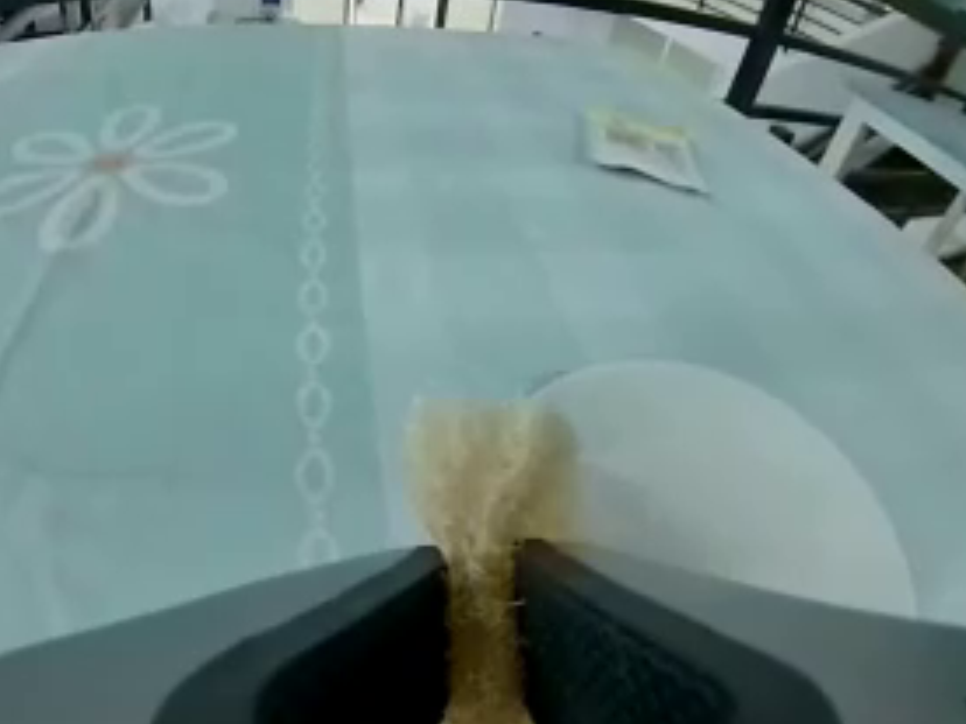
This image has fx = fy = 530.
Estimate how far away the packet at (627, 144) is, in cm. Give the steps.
Physical size ~ 8.7 cm
Edge pixels: (583, 133), (695, 163)
Apparent size = sqrt((695 - 583)**2 + (163 - 133)**2) = 116 px
Distance from the camera = focal length * physical size / apparent size = 530 * 8.7 / 116 = 39.8 cm
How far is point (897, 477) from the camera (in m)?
0.184
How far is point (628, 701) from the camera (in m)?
0.070
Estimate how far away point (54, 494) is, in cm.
12.7
